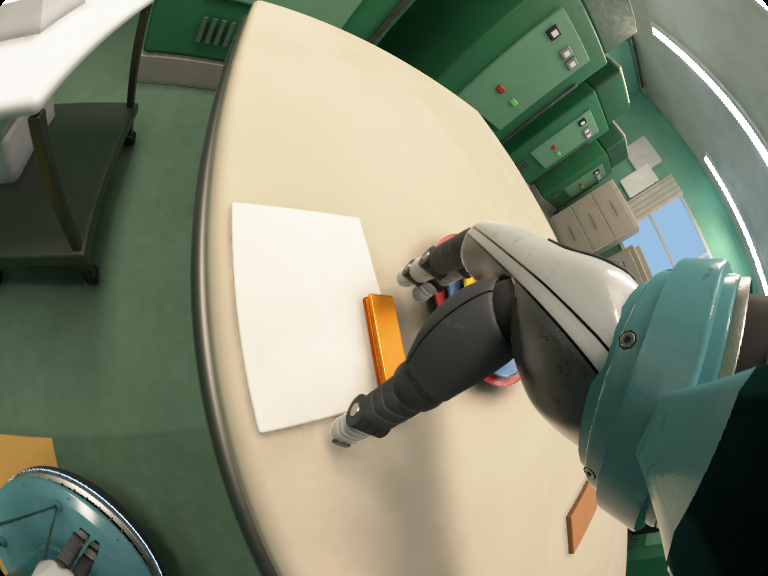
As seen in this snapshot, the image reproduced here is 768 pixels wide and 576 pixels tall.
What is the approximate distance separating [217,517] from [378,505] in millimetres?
795

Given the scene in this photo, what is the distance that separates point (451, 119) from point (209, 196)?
61.1cm

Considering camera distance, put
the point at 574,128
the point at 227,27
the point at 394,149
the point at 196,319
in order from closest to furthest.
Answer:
1. the point at 196,319
2. the point at 394,149
3. the point at 227,27
4. the point at 574,128

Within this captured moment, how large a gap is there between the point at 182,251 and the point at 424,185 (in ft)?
2.866

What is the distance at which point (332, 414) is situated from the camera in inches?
6.21

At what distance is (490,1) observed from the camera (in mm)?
1201

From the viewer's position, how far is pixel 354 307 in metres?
0.201

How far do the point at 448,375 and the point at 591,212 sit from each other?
508.9 cm

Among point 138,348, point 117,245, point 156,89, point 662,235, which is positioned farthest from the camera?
point 662,235

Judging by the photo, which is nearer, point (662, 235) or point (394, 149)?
point (394, 149)

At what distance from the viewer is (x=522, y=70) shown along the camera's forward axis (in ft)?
5.208

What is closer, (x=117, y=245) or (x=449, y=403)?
(x=449, y=403)

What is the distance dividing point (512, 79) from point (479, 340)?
2493 mm

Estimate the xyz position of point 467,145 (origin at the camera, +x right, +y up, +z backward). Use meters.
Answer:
(0.185, 0.316, -0.564)

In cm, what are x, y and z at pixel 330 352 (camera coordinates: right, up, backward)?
(-3.4, -4.1, -17.5)

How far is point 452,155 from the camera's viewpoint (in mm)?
469

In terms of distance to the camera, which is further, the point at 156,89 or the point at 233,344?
the point at 156,89

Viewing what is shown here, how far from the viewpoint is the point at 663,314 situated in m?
0.032

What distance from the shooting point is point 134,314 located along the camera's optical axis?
2.092 ft

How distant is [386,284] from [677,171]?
6.392m

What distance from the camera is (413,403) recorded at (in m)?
0.099

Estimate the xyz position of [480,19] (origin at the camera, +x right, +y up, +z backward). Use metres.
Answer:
(0.675, 1.879, -1.300)

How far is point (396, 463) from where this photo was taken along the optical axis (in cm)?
17.0
